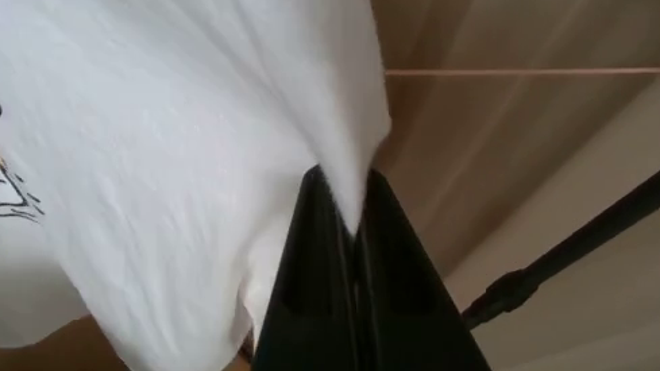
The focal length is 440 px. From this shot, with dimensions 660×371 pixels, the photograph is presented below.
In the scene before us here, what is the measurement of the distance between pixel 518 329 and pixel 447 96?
457 millimetres

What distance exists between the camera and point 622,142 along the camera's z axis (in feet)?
1.605

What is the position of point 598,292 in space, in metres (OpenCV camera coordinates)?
(0.383, 0.153, 0.630)

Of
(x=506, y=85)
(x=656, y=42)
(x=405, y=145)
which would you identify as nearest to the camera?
(x=656, y=42)

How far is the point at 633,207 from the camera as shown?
1.055 feet

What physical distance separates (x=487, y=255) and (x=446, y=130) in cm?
23.8

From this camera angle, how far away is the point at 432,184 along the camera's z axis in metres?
0.765

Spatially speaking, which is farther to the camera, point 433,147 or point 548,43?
point 433,147

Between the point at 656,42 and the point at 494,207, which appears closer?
the point at 656,42

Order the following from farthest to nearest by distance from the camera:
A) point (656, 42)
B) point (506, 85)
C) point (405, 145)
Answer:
point (405, 145) → point (506, 85) → point (656, 42)

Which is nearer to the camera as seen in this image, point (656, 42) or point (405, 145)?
point (656, 42)

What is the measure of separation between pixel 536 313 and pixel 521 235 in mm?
165

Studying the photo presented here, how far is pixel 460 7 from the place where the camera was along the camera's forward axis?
537 millimetres

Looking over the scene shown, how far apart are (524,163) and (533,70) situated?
0.443ft

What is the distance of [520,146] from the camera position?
0.594 metres

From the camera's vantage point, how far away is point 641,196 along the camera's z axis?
315mm

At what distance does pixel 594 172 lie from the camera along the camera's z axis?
0.532 metres

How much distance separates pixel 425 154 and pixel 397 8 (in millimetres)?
243

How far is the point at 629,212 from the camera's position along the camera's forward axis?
0.326m

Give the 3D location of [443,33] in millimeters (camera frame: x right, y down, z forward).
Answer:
(146, -198, 574)

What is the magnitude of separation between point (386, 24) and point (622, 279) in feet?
1.550

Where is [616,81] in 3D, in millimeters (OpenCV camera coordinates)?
(297, -108, 464)

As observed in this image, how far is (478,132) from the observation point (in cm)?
63.4
